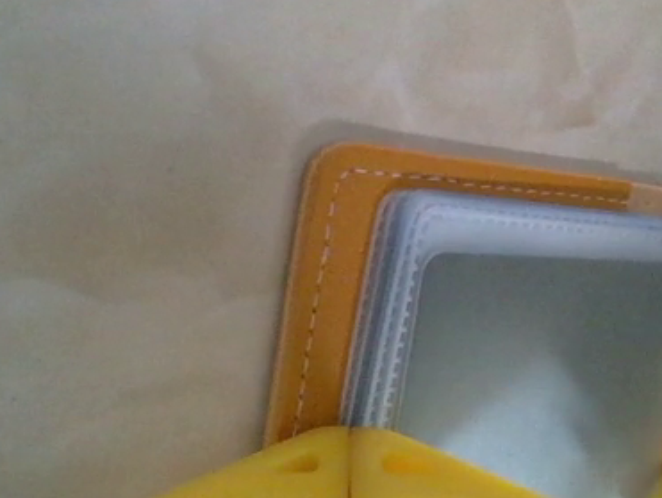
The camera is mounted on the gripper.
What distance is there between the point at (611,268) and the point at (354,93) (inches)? 2.1
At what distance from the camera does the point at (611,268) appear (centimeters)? 11.2
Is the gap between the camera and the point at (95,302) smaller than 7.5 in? Yes.
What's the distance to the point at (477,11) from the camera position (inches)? 3.6
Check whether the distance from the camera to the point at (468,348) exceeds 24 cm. No.
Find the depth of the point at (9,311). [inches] 3.0
